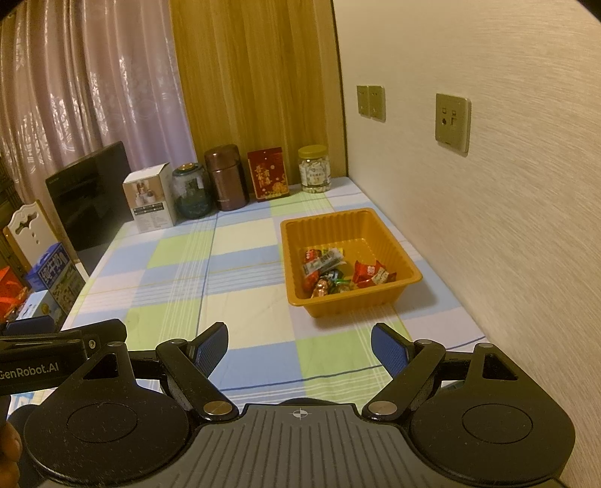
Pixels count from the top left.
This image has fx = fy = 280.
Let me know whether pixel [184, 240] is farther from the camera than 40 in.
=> No.
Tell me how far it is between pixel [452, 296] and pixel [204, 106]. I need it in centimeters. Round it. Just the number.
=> 85
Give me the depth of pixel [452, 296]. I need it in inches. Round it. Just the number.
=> 18
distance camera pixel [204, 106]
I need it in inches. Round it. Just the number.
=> 30
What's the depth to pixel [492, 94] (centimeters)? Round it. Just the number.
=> 25
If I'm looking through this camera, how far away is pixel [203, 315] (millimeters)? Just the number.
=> 510
